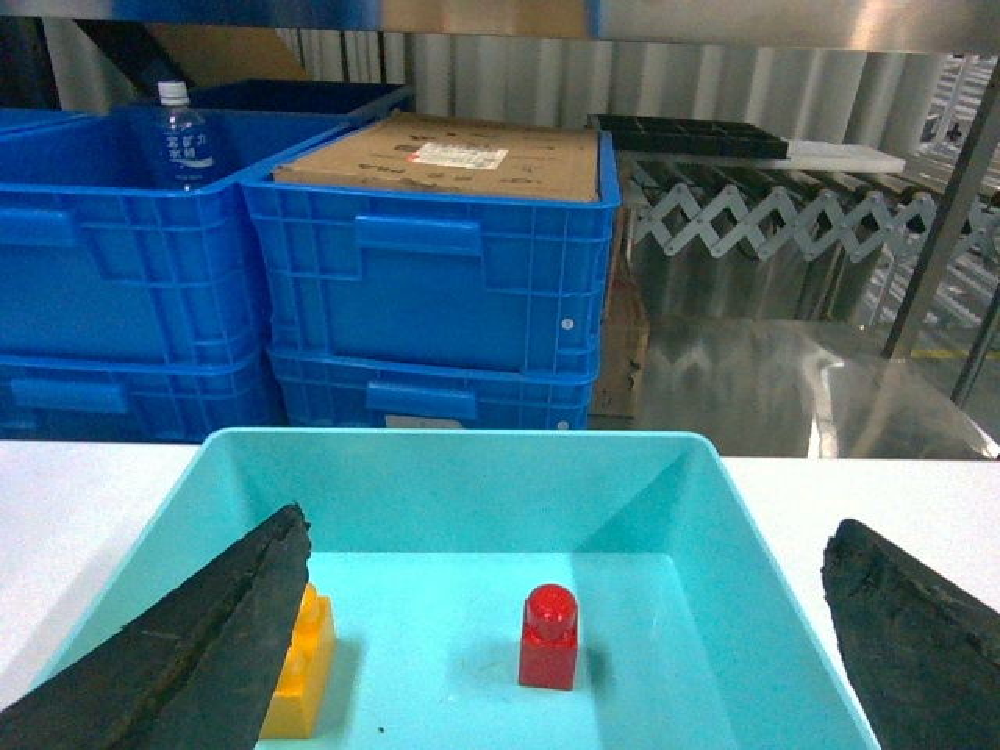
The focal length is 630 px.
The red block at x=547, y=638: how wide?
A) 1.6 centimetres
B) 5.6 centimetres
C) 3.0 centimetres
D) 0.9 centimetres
C)
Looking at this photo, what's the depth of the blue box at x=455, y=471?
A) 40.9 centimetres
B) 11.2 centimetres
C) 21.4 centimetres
A)
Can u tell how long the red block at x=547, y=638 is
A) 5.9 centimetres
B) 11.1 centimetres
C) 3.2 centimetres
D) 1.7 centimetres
A)
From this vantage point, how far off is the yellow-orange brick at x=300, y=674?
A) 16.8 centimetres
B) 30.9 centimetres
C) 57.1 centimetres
B)
